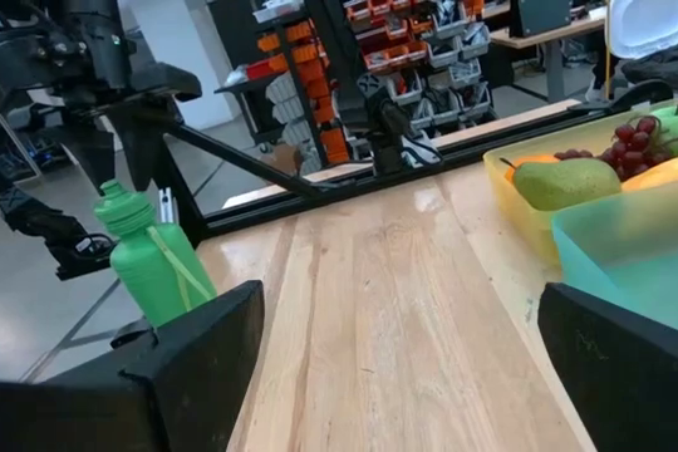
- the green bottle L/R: Left
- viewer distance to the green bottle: 38.6 cm
